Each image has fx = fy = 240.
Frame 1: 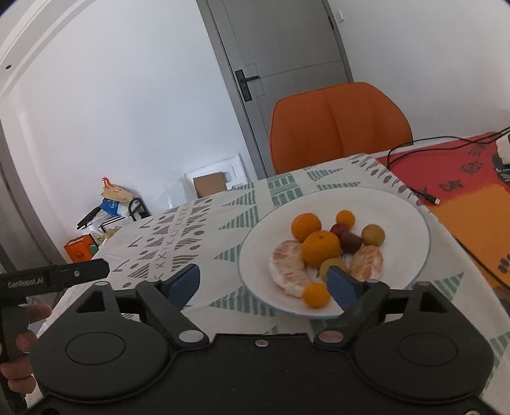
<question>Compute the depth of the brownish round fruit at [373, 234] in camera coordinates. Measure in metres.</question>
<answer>Approximately 0.237 meters</answer>
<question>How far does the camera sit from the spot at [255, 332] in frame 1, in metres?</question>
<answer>Approximately 0.207 meters</answer>
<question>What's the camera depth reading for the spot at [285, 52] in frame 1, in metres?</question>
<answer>Approximately 1.365 meters</answer>
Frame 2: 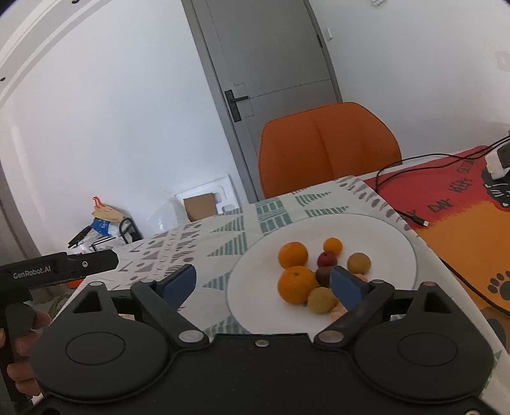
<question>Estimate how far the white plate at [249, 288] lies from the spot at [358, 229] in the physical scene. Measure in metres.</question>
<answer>Approximately 0.154 meters</answer>
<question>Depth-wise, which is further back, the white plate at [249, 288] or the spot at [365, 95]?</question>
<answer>The spot at [365, 95]</answer>
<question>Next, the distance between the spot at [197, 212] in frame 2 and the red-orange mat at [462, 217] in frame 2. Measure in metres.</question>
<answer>Approximately 1.687 meters</answer>
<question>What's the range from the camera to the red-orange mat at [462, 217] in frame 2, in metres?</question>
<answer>Approximately 0.268 meters</answer>
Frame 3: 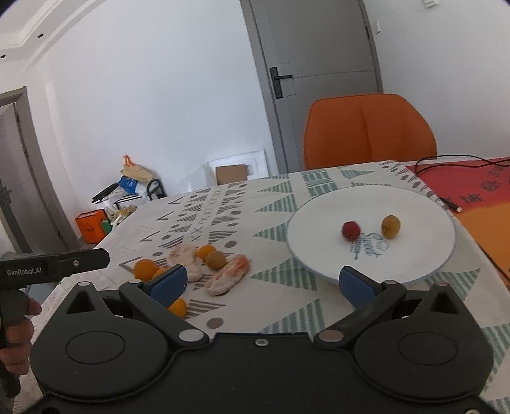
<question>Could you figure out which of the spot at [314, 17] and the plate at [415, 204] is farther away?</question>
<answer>The spot at [314, 17]</answer>
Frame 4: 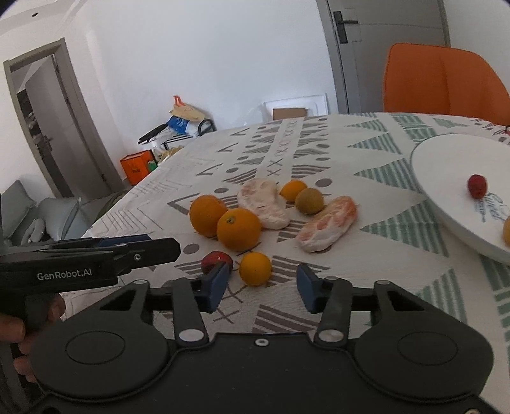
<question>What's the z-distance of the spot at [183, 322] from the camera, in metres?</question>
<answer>Approximately 0.062 meters</answer>
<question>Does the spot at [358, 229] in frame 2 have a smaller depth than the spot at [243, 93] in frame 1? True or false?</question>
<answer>True</answer>
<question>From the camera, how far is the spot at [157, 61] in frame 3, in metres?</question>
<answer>Approximately 1.450 meters</answer>
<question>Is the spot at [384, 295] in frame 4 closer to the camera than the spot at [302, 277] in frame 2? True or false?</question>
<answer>True</answer>
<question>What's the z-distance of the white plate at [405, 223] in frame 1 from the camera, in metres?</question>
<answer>Approximately 0.226 meters</answer>
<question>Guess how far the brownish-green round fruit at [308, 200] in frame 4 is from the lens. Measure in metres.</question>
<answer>Approximately 0.216 meters</answer>
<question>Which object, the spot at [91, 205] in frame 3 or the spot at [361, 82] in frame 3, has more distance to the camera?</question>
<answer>The spot at [91, 205] in frame 3</answer>
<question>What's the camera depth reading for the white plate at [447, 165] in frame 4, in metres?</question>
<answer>Approximately 0.199 meters</answer>
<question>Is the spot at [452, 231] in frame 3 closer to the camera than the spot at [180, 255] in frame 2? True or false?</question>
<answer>True</answer>
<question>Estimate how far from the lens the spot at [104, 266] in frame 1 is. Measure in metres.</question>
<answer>Approximately 0.178 meters</answer>
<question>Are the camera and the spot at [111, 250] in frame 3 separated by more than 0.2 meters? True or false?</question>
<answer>True</answer>
